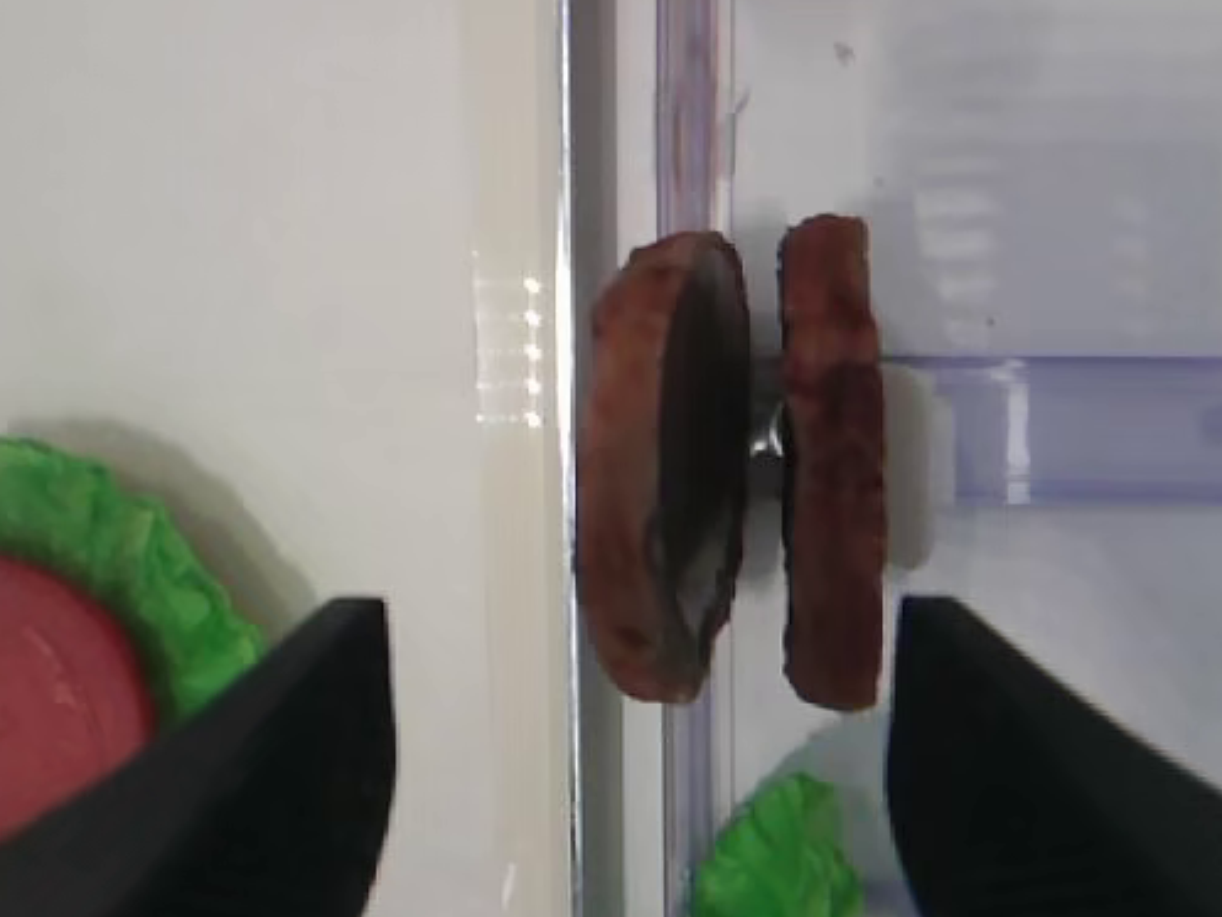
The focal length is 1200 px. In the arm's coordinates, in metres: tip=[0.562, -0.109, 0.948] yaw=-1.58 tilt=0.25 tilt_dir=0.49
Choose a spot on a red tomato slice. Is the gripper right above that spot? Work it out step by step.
Red tomato slice: at (1, 694)
Spot straight below the gripper: (697, 498)
Gap right in the picture: about -0.157 m
Gap up in the picture: about -0.058 m
Picture right, in the arm's axes = (cos(yaw), sin(yaw)) = (cos(-1.58), sin(-1.58)) = (-0.009, -1.000)
Picture up, in the arm's axes = (-sin(yaw), cos(yaw)) = (1.000, -0.009)
Move = gap right * picture right + gap up * picture up = -0.157 * (-0.009, -1.000) + (-0.058) * (1.000, -0.009) = (-0.057, 0.158) m
Target = tip + move = (0.562, -0.109) + (-0.057, 0.158) = (0.505, 0.049) m
Length of the move = sqrt((-0.057)^2 + 0.158^2) = 0.168 m
Lined up (within 0.02 m)? 0.168 >= 0.02, so no
